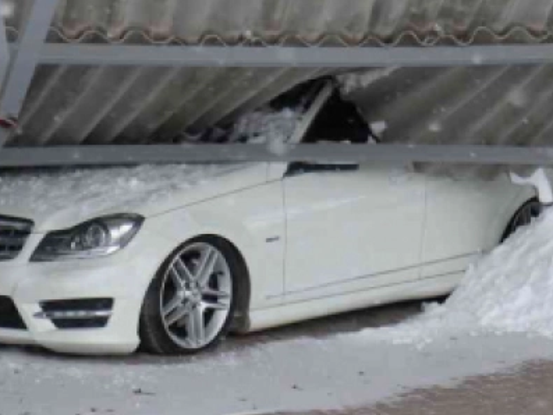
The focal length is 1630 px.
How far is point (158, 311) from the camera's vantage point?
26.9ft

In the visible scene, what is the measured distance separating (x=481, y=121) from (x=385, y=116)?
541 mm

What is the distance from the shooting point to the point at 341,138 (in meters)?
9.25

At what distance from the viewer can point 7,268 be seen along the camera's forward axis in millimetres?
8071

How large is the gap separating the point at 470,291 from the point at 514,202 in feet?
2.73

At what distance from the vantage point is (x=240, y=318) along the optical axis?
8.73 meters

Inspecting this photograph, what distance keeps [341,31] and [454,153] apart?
1.49 metres

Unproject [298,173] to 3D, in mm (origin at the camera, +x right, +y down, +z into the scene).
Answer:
(121, -188, 9003)

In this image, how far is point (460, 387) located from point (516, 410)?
1.58 ft

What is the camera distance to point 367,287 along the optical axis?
9301 mm

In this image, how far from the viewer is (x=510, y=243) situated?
9961 millimetres

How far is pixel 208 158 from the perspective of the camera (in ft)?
28.3

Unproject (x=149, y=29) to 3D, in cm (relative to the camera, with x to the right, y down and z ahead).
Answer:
(-60, -84, 768)

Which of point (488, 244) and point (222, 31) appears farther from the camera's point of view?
point (488, 244)

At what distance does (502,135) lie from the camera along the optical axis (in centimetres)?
945

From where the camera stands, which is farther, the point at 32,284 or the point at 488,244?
the point at 488,244

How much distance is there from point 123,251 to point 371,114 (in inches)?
78.6

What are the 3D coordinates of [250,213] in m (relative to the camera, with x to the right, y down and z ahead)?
(-0.14, 0.03, 8.66)

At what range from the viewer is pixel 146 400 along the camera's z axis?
24.5ft

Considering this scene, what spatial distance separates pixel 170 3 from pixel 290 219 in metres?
1.73
